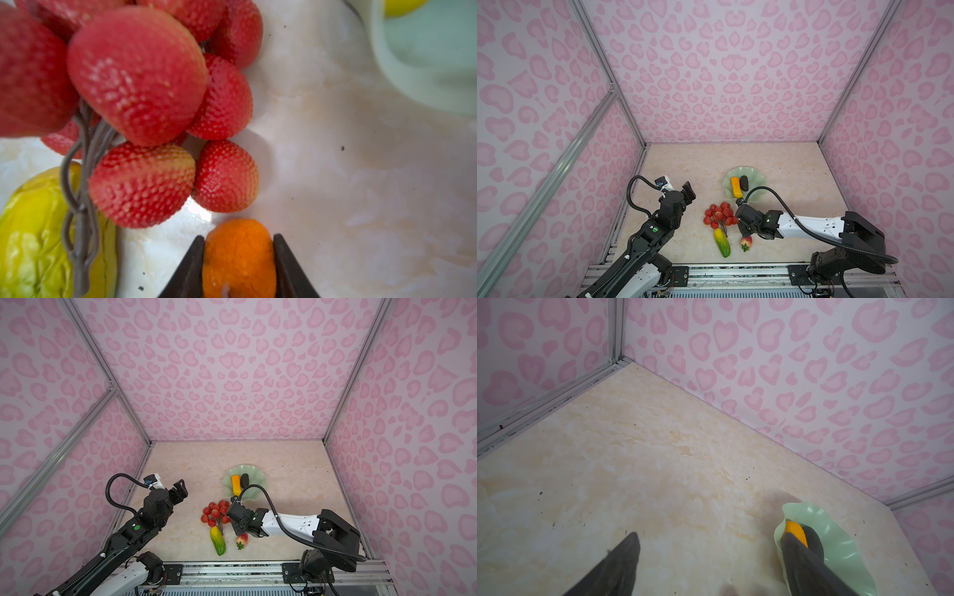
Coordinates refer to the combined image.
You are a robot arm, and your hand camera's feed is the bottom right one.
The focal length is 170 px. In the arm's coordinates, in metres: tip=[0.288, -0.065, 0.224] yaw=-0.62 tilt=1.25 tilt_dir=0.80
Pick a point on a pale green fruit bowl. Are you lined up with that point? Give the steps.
Pale green fruit bowl: pixel (839, 545)
Going straight down, the gripper lands at: (643, 585)
Gap right in the image: about 0.400 m
Gap up in the image: about 0.074 m
Image right, in the arm's axes = (cos(yaw), sin(yaw)) = (cos(-0.62), sin(-0.62)) = (0.814, -0.581)
Image up, in the arm's axes = (-sin(yaw), cos(yaw)) = (0.581, 0.814)
Move = gap right * image right + gap up * image up = 0.400 * (0.814, -0.581) + 0.074 * (0.581, 0.814) = (0.369, -0.172) m
Goal = tip + move = (0.288, -0.065) + (0.369, -0.172) = (0.657, -0.237) m
Distance to move = sqrt(0.369^2 + (-0.172)^2) = 0.407 m
Lined up (within 0.02 m)? 0.407 >= 0.02, so no
